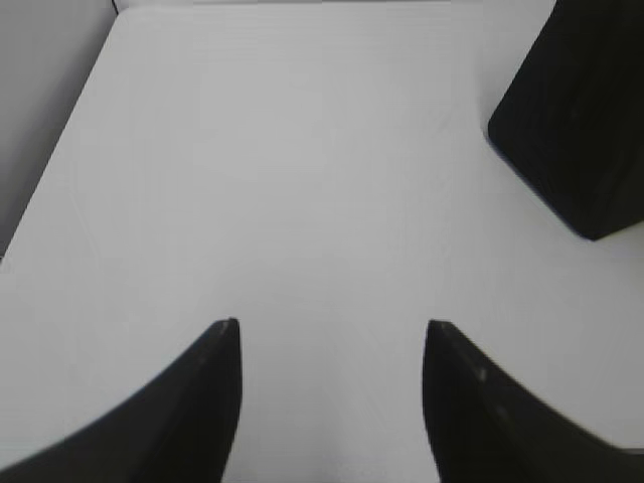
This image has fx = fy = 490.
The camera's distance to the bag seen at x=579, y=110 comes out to 399 mm.
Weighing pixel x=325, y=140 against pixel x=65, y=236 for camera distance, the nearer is pixel x=65, y=236.
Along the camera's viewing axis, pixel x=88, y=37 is 607 mm out.
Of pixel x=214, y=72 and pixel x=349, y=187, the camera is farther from pixel x=214, y=72.
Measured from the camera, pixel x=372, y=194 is 463 mm away.
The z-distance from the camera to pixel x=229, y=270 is 418 mm.
